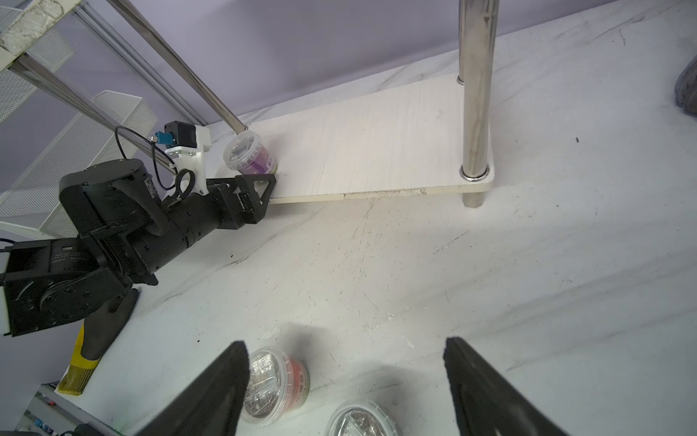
- Does the spot at pixel (332, 110) lie beyond 20 cm of the camera? Answer yes or no.
= yes
- The spot at pixel (332, 110) is how far from the spot at pixel (247, 21)? I need it in cm.
= 32.4
- What's the distance from my viewpoint to the spot at pixel (569, 110)? I need it in cm.
= 34.3
- What depth does the camera see the spot at pixel (626, 265) at? I need it in cm.
= 24.4
- What is the depth separation between the spot at pixel (391, 283) and the spot at pixel (314, 58), the farther of the two? I need it in cm.
= 27.6
